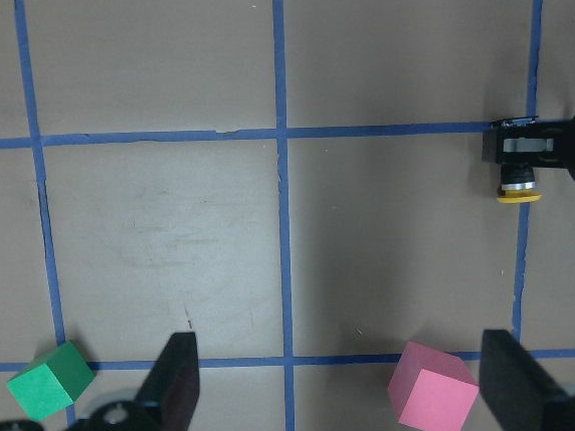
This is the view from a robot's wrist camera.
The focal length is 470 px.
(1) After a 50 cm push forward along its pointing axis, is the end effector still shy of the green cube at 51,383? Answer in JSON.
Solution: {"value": false}
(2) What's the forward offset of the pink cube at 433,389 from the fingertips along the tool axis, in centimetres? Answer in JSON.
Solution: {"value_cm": 24.6}
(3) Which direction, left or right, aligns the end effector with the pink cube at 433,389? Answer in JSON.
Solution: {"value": "right"}
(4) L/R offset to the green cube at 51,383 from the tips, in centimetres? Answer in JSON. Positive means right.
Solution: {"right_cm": -25.5}
